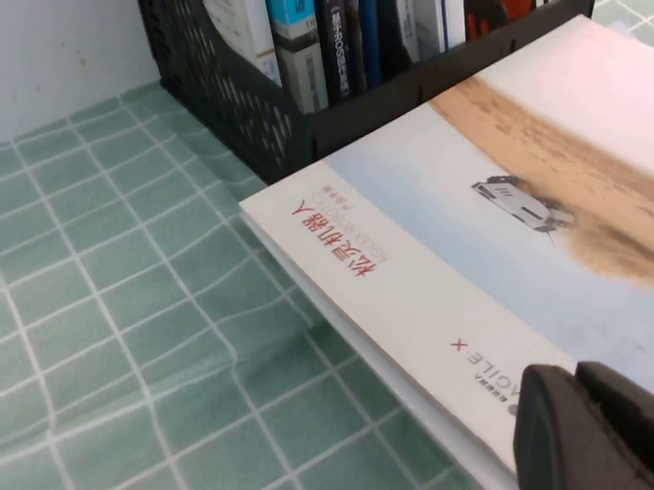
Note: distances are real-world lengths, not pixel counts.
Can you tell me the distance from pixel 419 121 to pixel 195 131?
0.705 ft

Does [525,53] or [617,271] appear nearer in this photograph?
[617,271]

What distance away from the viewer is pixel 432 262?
0.31 metres

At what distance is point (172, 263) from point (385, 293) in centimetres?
17.7

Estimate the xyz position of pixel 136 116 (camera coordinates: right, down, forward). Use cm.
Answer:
(-16.6, -11.6, 53.7)

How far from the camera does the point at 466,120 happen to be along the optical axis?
384 millimetres

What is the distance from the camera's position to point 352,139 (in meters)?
0.38

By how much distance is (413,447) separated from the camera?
1.020ft

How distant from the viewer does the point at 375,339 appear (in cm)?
27.8

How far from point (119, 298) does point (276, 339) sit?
0.377 ft

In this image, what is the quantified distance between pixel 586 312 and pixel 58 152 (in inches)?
16.47

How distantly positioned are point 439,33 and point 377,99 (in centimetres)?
6.0

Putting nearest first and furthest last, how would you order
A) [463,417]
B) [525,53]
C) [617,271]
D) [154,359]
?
[463,417], [617,271], [154,359], [525,53]

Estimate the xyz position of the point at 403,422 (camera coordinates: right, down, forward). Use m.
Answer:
(0.038, 0.088, 0.321)

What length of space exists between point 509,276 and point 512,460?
3.71 inches

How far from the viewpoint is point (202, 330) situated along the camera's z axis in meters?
0.36

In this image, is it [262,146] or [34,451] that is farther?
[262,146]

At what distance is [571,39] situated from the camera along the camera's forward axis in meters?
0.43

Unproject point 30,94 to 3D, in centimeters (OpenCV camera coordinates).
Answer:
(-24.4, -12.9, 51.1)

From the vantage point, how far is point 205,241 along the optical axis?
0.42 meters

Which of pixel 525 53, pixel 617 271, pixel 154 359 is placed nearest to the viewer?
pixel 617 271

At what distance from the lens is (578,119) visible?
377 millimetres
